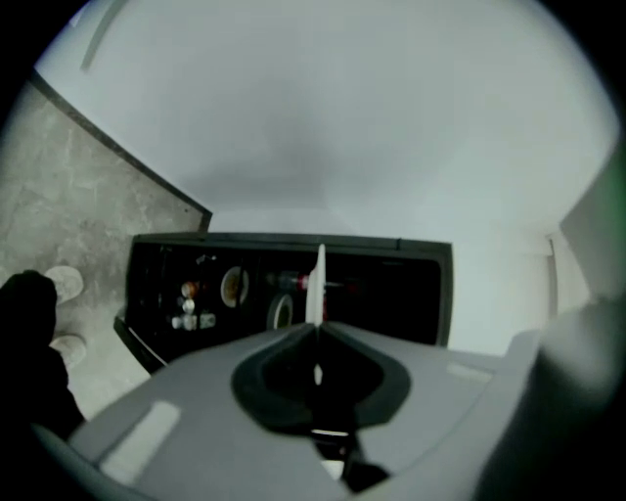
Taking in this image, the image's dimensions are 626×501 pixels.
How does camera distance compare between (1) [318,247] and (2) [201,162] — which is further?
(2) [201,162]

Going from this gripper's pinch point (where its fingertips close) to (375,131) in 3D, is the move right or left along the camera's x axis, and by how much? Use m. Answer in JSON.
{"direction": "right", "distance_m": 0.141}

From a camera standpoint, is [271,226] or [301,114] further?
[271,226]

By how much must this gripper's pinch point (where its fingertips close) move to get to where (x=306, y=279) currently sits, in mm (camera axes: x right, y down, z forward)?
(-33, 42, 367)

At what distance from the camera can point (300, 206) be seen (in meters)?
0.649

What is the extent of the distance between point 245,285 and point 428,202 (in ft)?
2.696

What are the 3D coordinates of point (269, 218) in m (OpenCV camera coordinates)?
(-0.213, -0.151, 0.676)

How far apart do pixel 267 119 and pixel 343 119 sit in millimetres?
182

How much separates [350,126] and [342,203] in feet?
1.068

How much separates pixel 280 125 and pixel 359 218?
1.533ft

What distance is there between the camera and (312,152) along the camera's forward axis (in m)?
0.376

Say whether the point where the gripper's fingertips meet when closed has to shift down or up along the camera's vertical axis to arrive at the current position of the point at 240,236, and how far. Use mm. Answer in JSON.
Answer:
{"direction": "up", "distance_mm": 81}

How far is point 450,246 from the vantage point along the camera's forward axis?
0.212 metres

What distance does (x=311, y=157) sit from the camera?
0.392 meters

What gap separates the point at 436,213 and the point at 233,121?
835 mm

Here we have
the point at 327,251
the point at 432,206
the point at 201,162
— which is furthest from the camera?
the point at 432,206

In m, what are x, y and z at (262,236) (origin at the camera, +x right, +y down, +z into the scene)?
(-0.095, -0.026, 0.263)

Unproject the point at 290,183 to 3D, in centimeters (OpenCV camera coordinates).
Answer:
(-8.5, -24.5, 50.8)

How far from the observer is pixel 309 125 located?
29.6 cm

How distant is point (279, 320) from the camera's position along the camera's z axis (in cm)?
42.3

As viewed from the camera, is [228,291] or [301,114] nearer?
[301,114]

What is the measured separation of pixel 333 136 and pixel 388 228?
443mm

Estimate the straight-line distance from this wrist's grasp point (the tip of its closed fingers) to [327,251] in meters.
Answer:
0.143

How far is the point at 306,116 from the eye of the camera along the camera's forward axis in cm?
27.4

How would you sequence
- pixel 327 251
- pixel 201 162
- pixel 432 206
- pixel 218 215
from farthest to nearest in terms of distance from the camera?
pixel 218 215
pixel 432 206
pixel 201 162
pixel 327 251

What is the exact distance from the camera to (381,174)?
42.5 cm

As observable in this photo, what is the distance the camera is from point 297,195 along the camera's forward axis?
1.882 ft
